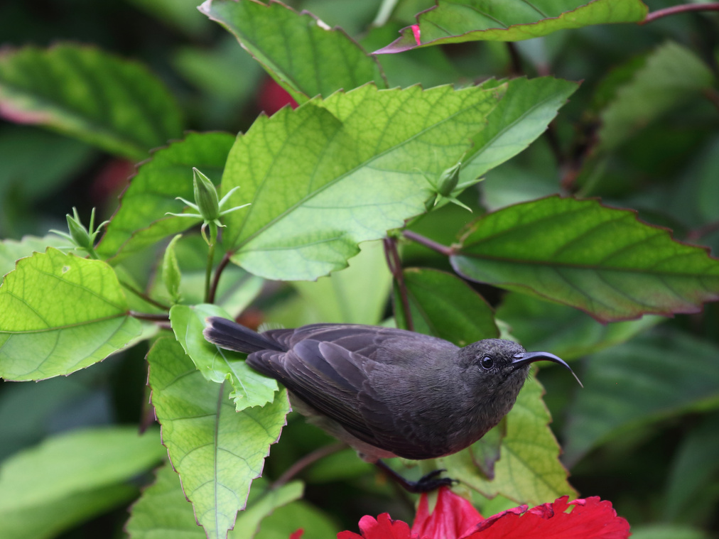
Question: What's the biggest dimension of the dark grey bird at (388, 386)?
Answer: 10.6 cm end to end.

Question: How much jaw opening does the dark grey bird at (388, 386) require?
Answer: My estimate is 3.8 cm.

